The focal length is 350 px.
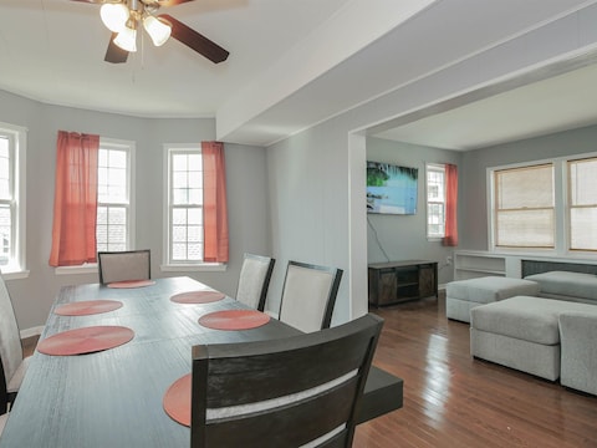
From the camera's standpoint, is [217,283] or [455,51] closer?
[455,51]

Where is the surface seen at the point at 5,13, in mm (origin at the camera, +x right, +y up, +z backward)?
(-1964, 1413, -2187)

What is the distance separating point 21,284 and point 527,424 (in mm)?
4567

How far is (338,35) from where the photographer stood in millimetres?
2390

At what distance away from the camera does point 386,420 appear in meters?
2.23

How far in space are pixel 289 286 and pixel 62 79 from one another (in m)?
3.07

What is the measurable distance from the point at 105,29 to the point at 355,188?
245 cm

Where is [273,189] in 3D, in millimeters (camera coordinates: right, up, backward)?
(-364, 467, -4779)

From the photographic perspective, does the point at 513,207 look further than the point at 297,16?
Yes

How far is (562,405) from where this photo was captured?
2502mm

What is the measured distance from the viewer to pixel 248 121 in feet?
12.1

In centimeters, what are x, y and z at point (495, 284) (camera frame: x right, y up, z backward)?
(229, -71, -433)

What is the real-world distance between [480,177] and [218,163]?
15.9 feet

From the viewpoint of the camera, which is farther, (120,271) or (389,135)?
(389,135)

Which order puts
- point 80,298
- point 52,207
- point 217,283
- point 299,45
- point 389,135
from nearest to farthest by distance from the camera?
point 80,298
point 299,45
point 52,207
point 217,283
point 389,135

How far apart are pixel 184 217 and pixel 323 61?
288 cm

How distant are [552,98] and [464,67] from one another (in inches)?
98.0

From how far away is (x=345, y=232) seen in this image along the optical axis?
3.51 meters

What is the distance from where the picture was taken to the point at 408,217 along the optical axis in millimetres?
6083

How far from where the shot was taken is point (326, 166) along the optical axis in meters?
3.76

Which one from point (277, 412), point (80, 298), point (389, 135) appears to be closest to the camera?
point (277, 412)

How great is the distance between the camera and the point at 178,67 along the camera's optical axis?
310 centimetres

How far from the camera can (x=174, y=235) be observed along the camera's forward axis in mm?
4547
